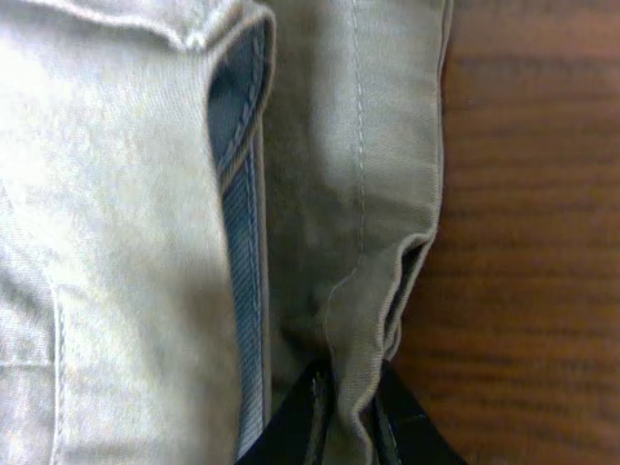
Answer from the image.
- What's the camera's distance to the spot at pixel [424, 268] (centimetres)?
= 9.8
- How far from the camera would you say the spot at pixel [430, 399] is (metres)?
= 0.095
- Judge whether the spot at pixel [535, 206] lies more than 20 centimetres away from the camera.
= No
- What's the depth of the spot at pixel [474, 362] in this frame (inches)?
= 3.6
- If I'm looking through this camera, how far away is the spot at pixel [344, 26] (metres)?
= 0.101
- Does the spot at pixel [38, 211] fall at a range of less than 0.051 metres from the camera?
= No
